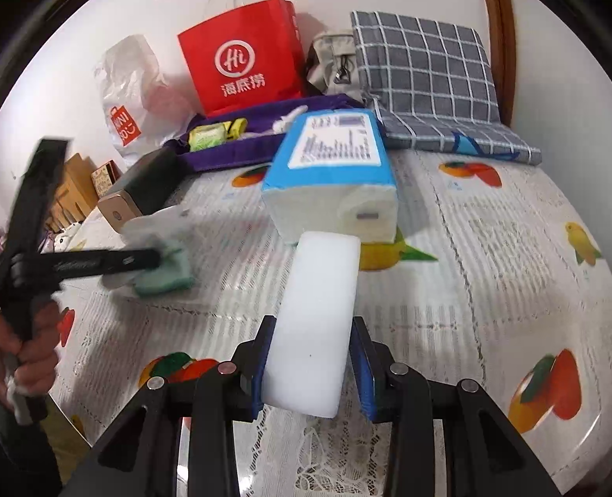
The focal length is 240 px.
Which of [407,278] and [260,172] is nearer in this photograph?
[407,278]

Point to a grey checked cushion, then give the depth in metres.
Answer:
(425, 70), 0.288 metres

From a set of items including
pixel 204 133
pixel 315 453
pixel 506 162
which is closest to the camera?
pixel 315 453

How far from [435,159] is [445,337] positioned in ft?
0.72

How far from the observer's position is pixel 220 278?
7.10 inches

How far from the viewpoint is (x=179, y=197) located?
29.7 centimetres

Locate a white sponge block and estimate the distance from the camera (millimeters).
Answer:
(319, 308), 95 millimeters

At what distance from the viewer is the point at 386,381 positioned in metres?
0.07

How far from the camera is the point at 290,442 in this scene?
95mm

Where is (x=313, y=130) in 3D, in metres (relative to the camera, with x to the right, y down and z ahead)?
(0.006, -0.109, 0.204)

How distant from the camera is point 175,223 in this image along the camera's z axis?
20.1 centimetres

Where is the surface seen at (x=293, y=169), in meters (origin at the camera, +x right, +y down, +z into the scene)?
(-0.009, -0.055, 0.160)

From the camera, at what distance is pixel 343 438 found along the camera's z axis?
93 mm

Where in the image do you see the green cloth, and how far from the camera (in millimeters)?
(164, 273), 180 millimeters

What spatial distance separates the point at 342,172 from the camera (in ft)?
0.48

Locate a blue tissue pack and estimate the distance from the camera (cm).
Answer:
[335,171], 14.9 cm

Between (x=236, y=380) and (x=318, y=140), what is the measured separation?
7.05 inches

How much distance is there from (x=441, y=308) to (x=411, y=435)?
106 millimetres

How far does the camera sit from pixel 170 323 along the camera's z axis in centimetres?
16.0

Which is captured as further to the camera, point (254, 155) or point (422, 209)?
point (254, 155)

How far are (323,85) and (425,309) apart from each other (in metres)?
0.46
